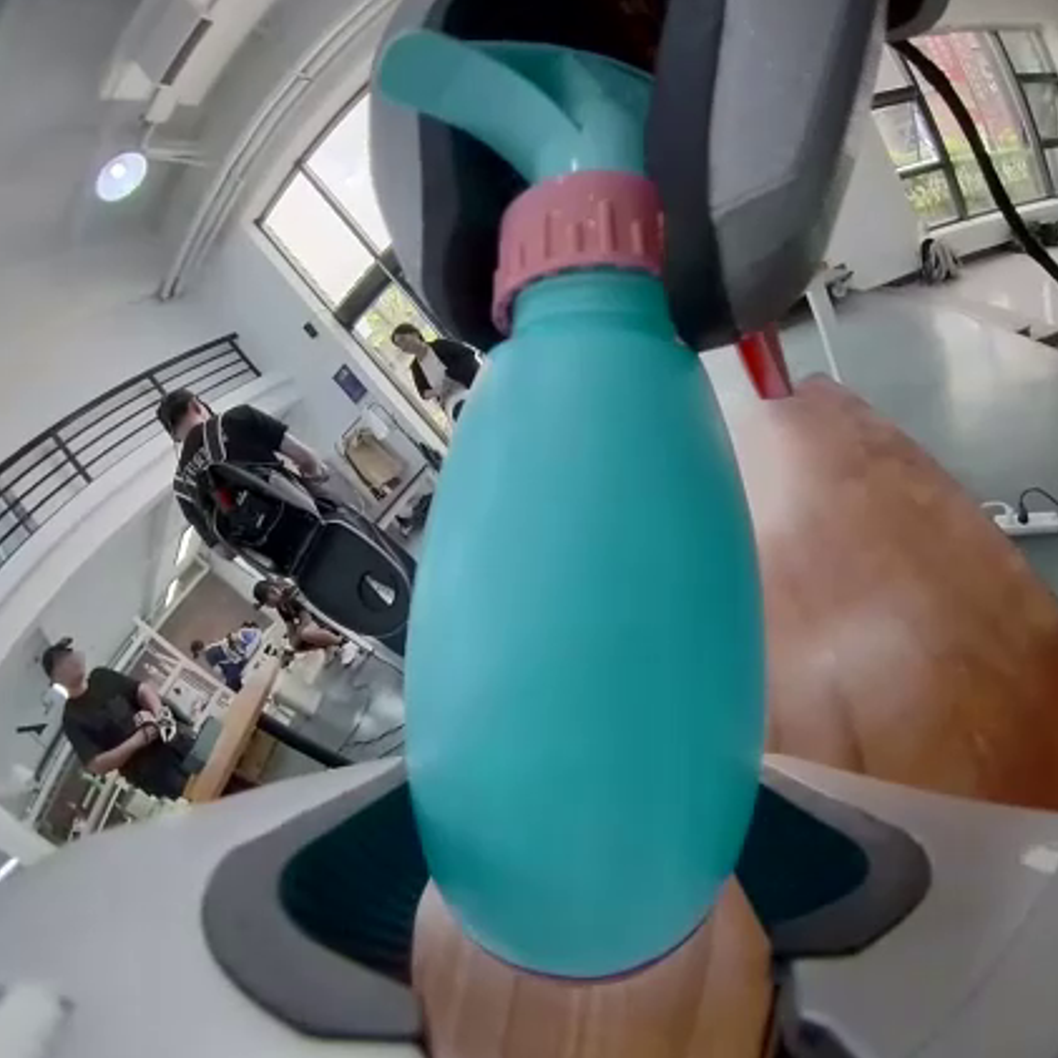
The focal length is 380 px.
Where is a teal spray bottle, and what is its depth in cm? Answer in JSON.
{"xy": [586, 611], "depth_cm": 6.8}
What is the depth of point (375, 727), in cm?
190.3
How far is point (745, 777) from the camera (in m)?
0.079
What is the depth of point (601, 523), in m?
0.068
